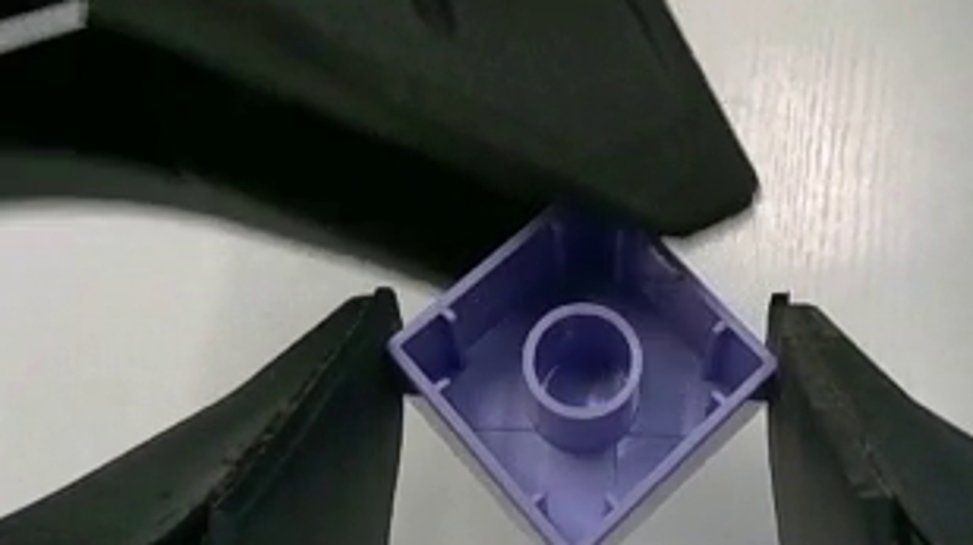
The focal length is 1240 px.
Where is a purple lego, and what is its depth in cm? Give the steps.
Location: (584, 367)
Opposite edges: (489, 261), (682, 477)
Span in pixels = sqrt((682 - 489)^2 + (477 - 261)^2) = 290 px
Actual span ≈ 3.2 cm
Distance from the camera = focal length * actual span / span in pixels = 1240 * 3.2 / 290 = 13.7 cm
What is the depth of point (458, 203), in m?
0.162
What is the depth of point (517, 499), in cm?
13.3
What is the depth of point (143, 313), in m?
0.445
